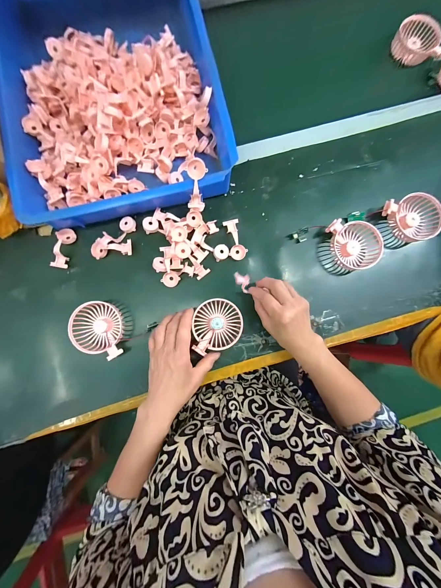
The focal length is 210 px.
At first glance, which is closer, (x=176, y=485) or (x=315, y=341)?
(x=176, y=485)

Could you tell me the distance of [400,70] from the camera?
1.611 feet

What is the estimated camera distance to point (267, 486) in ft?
0.661

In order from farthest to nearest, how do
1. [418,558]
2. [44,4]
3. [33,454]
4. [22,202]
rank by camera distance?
[33,454] → [44,4] → [22,202] → [418,558]

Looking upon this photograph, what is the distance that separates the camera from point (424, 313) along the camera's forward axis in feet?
1.371

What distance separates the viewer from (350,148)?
1.426ft

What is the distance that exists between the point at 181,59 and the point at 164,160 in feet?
0.672

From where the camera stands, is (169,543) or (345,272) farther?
(345,272)

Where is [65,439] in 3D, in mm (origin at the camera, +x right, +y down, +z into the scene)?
(-611, 574, 842)

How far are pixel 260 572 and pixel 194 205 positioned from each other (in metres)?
0.436

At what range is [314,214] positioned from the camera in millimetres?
417

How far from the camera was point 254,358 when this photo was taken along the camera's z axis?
40.6 centimetres

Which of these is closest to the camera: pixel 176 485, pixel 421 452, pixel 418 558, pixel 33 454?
pixel 418 558

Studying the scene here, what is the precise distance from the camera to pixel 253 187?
0.423 metres

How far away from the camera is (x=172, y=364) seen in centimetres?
31.5

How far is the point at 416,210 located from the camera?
0.419 m

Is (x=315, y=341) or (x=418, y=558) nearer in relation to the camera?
(x=418, y=558)

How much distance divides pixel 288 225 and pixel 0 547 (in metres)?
1.068

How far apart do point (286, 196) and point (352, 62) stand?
1.411ft

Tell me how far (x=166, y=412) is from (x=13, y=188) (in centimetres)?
42.5

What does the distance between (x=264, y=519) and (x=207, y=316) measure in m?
0.272

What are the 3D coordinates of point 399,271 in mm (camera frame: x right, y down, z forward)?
(359, -46, 429)

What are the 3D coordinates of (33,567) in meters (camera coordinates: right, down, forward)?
(-0.620, 0.904, 0.708)
